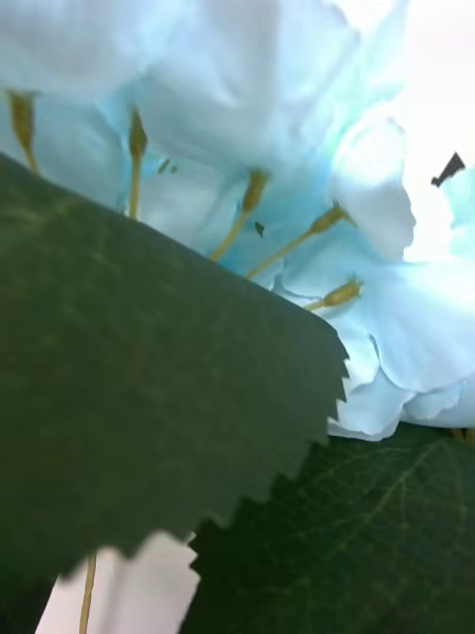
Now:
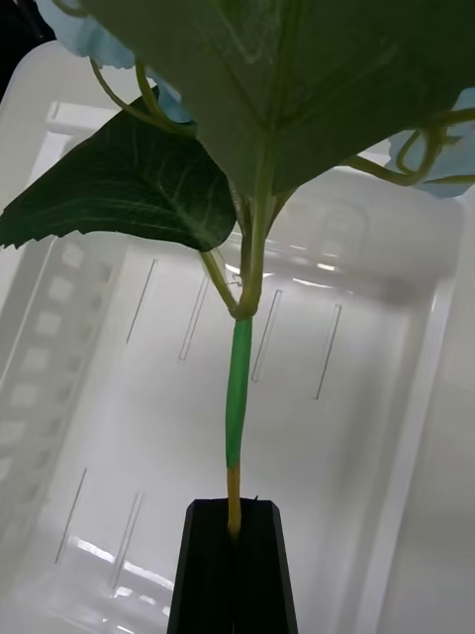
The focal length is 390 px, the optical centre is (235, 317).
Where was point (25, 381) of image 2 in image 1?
out of view
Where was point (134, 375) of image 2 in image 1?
out of view
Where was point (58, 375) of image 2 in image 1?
out of view
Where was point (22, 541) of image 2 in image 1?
out of view
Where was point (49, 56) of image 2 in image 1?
out of view
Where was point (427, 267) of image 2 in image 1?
out of view
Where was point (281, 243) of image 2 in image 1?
out of view
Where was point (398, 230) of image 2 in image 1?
out of view
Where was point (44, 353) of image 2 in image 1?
out of view
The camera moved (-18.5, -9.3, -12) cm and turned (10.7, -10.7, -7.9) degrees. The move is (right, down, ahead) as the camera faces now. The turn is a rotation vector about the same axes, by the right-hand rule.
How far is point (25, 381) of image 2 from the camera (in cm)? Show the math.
In image 1: out of view, so can't triangulate
Depth ≈ 26.0 cm
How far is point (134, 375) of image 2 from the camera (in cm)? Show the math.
In image 1: out of view, so can't triangulate
Depth ≈ 31.8 cm
